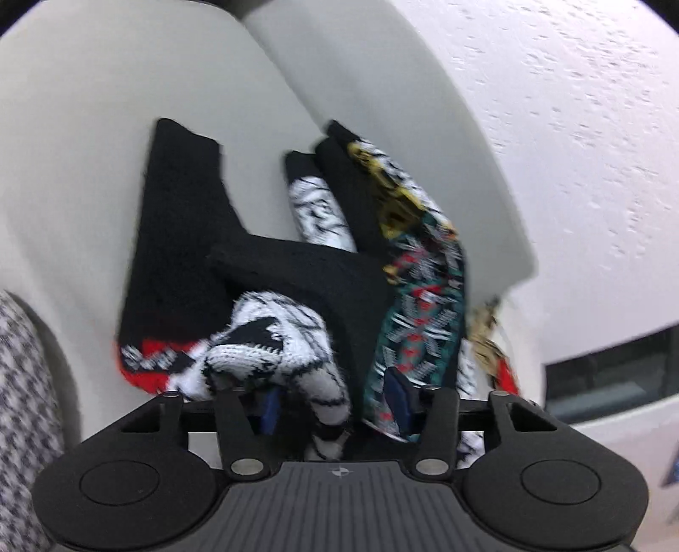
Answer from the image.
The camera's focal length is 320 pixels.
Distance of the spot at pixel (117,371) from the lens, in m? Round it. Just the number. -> 0.18
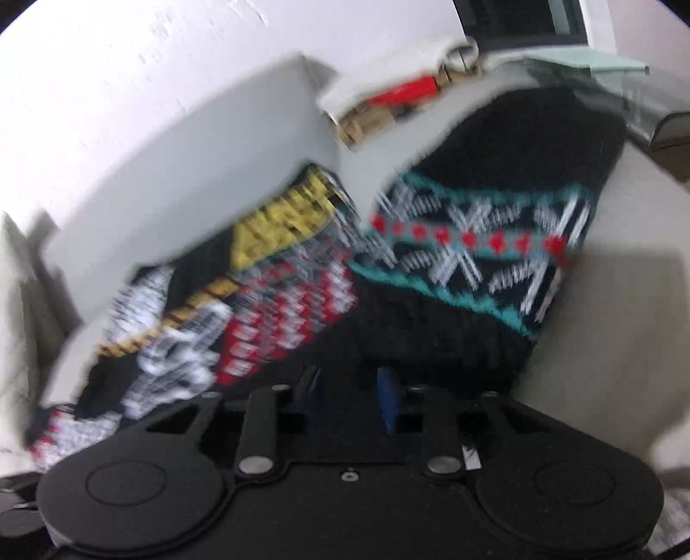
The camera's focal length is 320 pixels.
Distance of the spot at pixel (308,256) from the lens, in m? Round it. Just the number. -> 0.36
